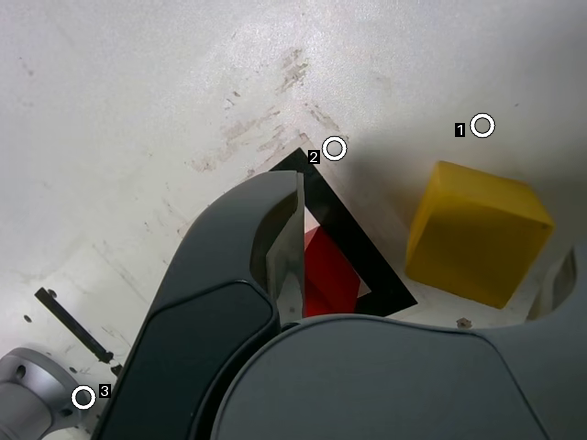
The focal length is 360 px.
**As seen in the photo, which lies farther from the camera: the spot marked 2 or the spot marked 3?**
It would be the spot marked 3.

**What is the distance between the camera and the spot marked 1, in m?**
I'd estimate 0.143 metres.

